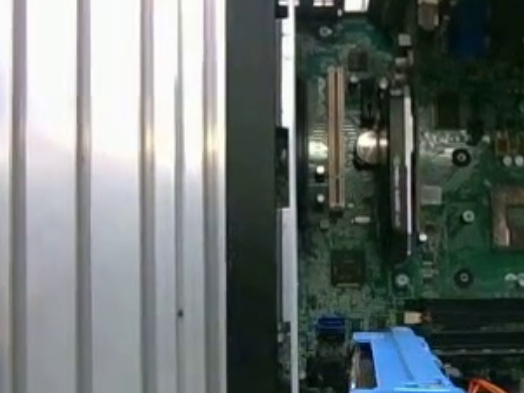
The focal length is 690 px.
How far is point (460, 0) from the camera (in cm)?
40.1
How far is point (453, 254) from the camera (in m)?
0.427
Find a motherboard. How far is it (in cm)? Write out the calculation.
Position in the image: (479, 199)
Edge pixels: (467, 376), (488, 48)
Apparent size = √((488 − 467)² + (376 − 48)²) = 329 px
Actual size ≈ 20.6 cm
Depth = focal length × actual size / apparent size = 690 × 20.6 / 329 = 43.2 cm
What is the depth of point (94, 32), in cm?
43.8
